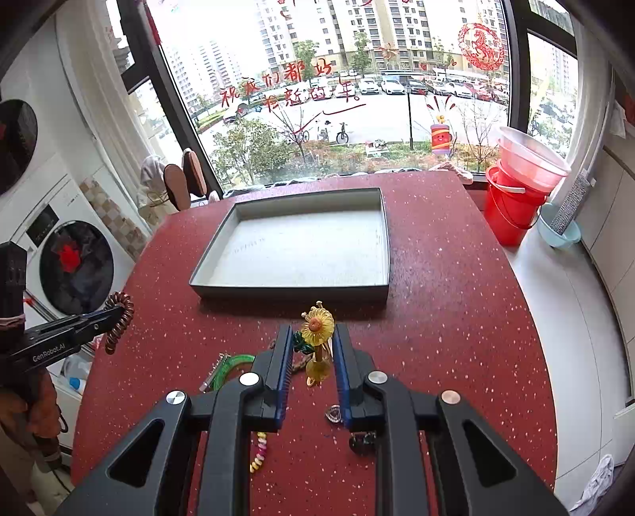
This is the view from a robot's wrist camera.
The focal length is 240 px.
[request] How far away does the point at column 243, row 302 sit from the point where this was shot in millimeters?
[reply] 351
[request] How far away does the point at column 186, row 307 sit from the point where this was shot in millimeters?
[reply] 368
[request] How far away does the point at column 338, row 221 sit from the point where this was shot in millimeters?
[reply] 416
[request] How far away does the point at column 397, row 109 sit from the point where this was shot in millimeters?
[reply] 894
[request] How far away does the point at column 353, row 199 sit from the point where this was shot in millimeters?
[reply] 421
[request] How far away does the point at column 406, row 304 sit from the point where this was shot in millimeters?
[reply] 289
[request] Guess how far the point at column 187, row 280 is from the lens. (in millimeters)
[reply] 413
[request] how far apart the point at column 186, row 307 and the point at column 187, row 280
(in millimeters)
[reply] 66
